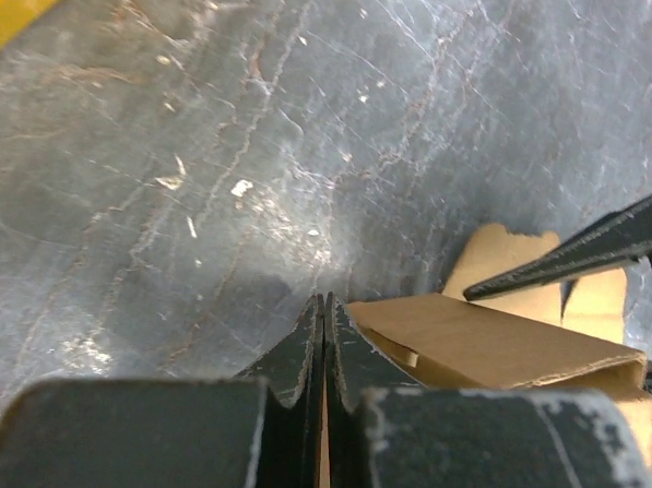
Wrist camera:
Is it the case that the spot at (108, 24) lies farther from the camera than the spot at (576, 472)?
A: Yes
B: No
A: Yes
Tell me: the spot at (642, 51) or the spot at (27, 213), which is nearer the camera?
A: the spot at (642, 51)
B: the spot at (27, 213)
B: the spot at (27, 213)
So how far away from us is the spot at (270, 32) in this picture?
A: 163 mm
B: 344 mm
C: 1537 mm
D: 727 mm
A: 163 mm
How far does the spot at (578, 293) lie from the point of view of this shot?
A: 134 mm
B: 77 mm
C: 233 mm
C: 233 mm
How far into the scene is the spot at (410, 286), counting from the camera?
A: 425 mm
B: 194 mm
B: 194 mm
